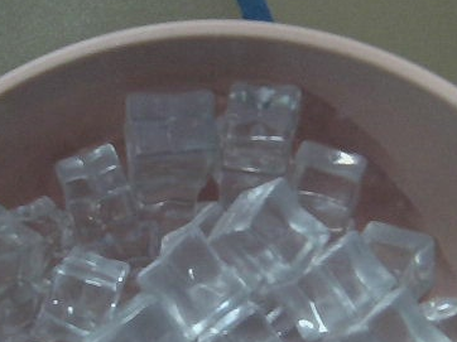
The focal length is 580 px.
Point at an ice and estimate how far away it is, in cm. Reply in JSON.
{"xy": [405, 250], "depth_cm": 17.8}
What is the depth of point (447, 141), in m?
0.139
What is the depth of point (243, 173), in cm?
16.7
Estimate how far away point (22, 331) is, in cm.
18.2
